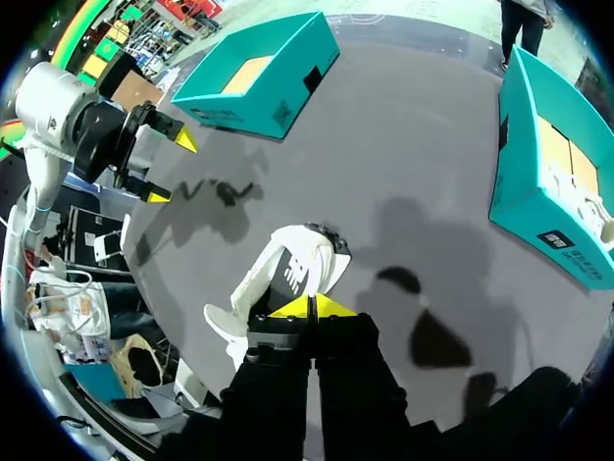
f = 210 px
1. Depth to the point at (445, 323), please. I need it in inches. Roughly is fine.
9 inches
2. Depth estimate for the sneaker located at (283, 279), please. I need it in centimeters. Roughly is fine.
29 centimeters
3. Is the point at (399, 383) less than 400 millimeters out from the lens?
yes
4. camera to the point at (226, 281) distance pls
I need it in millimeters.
386 millimeters
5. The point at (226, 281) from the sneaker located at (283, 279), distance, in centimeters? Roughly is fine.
16 centimeters
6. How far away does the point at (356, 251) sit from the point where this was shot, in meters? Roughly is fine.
0.30 meters
